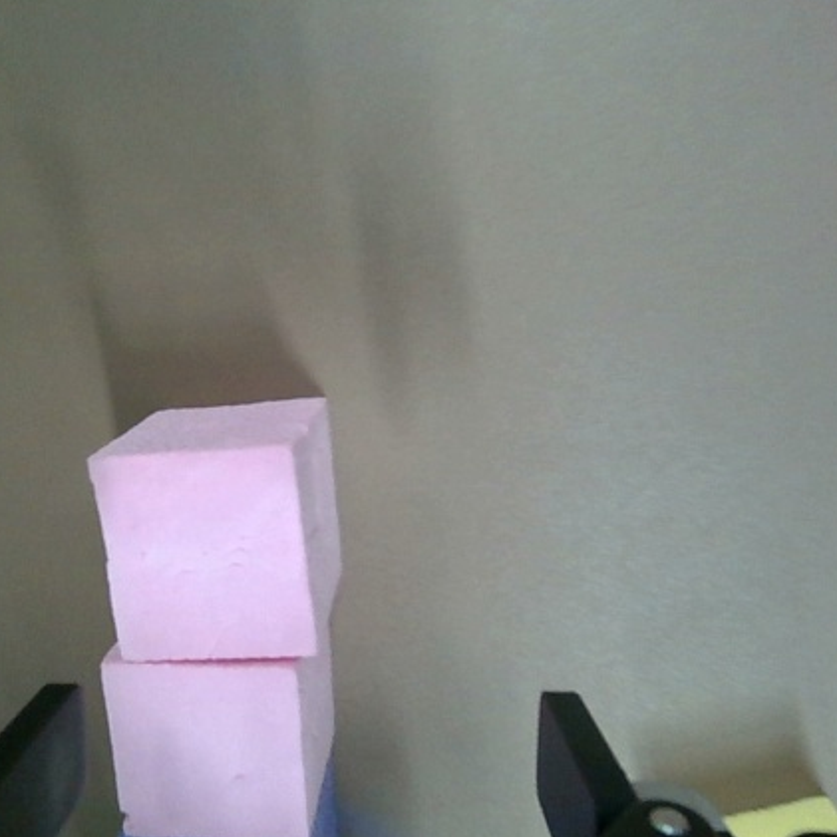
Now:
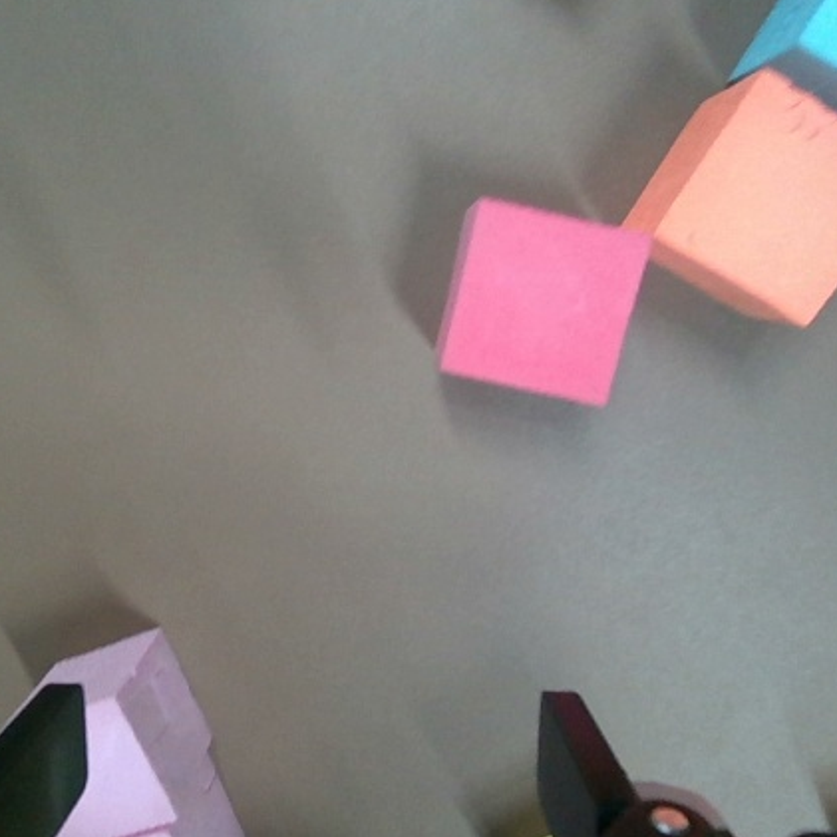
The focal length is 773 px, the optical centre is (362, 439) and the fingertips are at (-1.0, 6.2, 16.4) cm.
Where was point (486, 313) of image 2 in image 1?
out of view
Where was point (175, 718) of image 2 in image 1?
[325, 522]
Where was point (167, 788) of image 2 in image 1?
[313, 606]
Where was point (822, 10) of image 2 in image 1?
out of view
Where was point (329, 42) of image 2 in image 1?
out of view
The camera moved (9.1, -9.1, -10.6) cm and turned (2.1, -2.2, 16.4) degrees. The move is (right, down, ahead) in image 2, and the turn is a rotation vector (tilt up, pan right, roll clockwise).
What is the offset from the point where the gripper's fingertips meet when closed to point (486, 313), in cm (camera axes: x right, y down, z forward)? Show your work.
In image 1: out of view, so can't triangulate
Depth: about 26.2 cm
Right of the camera = (x - centre x) * depth / focal length = (486 - 362) * 26.2 / 773 = 4.2 cm
Down from the camera = (y - centre y) * depth / focal length = (313 - 439) * 26.2 / 773 = -4.3 cm
Offset = (right, down, depth) - fingertips = (4.2, -4.3, 26.2) - (-1.0, 6.2, 16.4) = (5.2, -10.5, 9.8) cm
Between the fingers? no
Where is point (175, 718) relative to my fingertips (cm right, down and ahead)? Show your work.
In image 1: (325, 522)
Lens distortion: small
Corrected for the turn = (325, 522) rotated by (-2.1, 2.2, -16.4) degrees = (383, 553)
Parallax in x = 383 - 175 = 208 px
Pixels from centre = 383 - 362 = 21 px
Depth = (focal length * move right - pixels from centre * move ahead) / parallax = (773 * 9.1 - 21 * (-10.6)) / 208 = (7034.3 - (-222.6)) / 208 = 7256.9 / 208 = 34.9 cm
Right of the camera = (x - centre x) * depth / focal length = (175 - 362) * 34.9 / 773 = -8.4 cm
Down from the camera = (y - centre y) * depth / focal length = (718 - 439) * 34.9 / 773 = 12.6 cm
Offset = (right, down, depth) - fingertips = (-8.4, 12.6, 34.9) - (-1.0, 6.2, 16.4) = (-7.4, 6.4, 18.5) cm
Between the fingers? no
